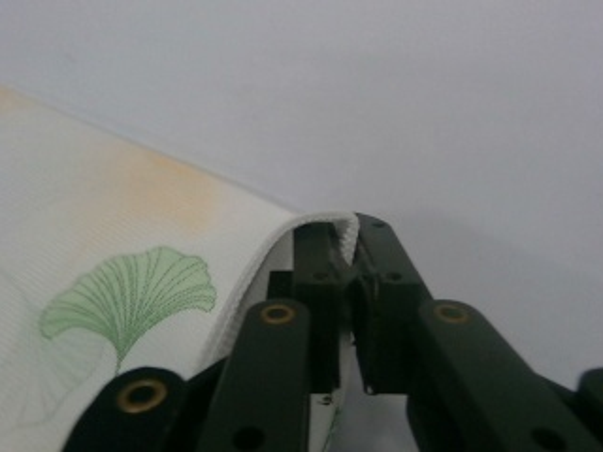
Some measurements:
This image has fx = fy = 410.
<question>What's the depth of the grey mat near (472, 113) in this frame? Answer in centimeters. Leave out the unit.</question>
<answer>16.4</answer>
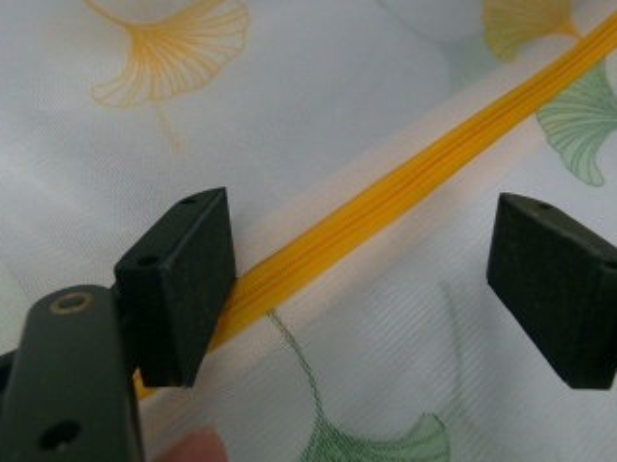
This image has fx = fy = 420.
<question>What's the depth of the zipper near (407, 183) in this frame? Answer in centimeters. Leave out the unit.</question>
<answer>11.7</answer>
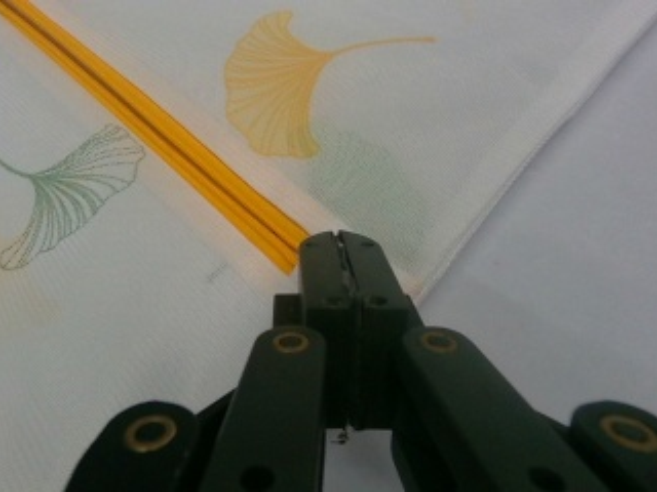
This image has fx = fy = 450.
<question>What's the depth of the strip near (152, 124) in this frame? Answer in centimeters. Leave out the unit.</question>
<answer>13.7</answer>
